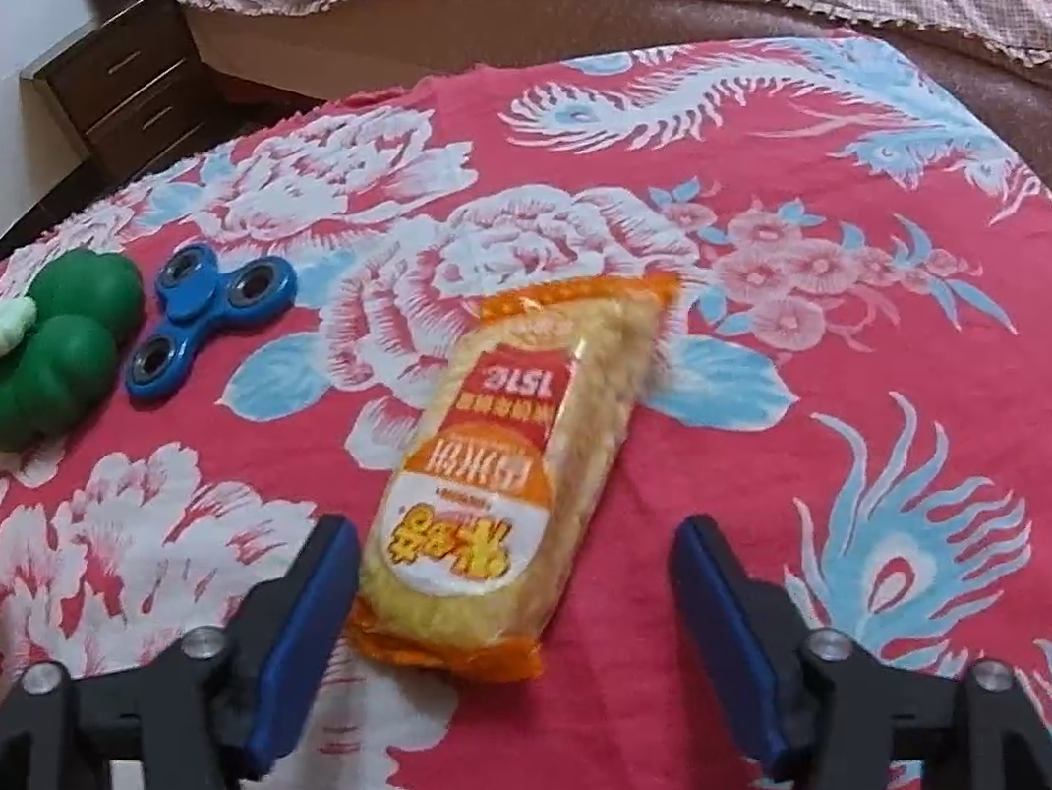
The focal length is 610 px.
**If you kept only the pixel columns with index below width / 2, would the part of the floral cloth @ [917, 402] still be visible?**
No

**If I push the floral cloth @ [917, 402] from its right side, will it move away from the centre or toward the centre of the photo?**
Toward the centre

